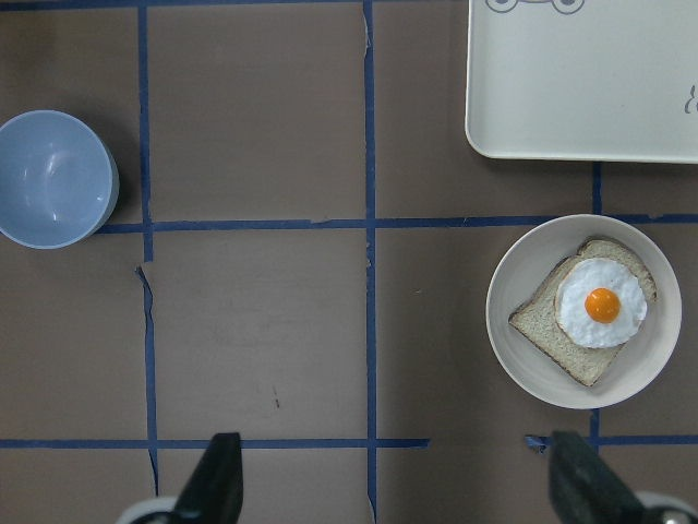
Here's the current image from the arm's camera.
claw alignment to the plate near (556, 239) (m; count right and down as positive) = [0.197, -0.041]
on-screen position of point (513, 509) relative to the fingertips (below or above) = below
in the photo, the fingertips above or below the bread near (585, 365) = below
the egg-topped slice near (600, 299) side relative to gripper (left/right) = right
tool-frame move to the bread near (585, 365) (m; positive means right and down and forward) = [0.224, 0.086, 0.353]
